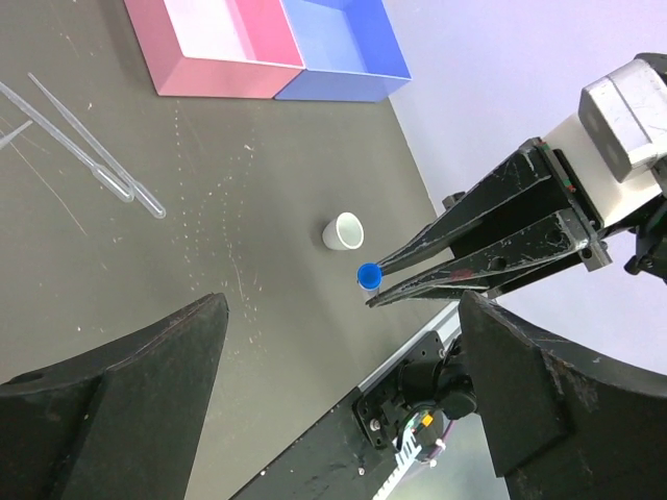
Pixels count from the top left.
If the pink bin seen at <179, 39> is the target, which direction of camera turn would correct the aim, left or right?
[A] right
[B] left
Answer: [B]
If the camera turned away from the pink bin seen at <179, 39> by mistake, from which edge of the view would the pink bin seen at <179, 39> leave, right or left?
[A] left
[B] right
Answer: [A]
Would the blue cap seen at <369, 275> need a longer hook than the white round cup to pull it in to the camera?
[A] no
[B] yes
Answer: [A]
